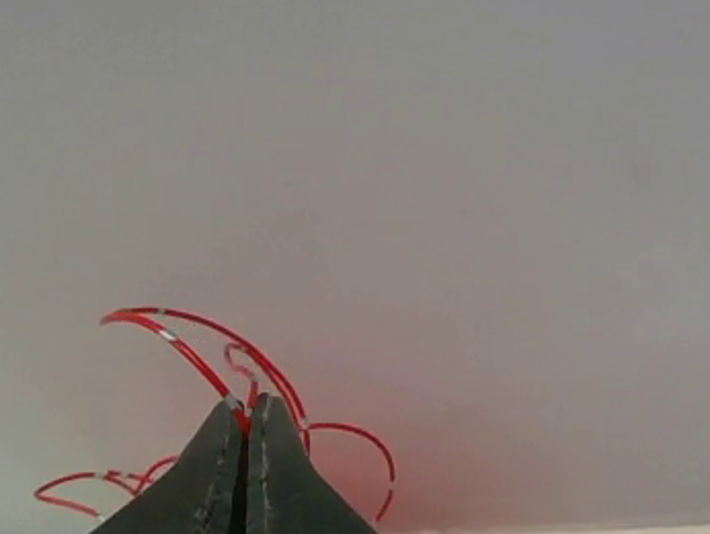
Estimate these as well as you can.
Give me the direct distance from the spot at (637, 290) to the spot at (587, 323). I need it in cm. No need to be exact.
Just about 2 centimeters.

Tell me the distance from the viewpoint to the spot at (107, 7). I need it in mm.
The spot at (107, 7) sits about 171 millimeters away.

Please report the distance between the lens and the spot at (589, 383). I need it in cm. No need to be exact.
Looks like 25 centimeters.

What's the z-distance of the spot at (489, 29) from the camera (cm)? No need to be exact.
It's roughly 16 centimeters from the lens.

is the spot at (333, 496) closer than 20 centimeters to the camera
yes

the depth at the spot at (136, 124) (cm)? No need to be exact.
It's about 20 centimeters away.

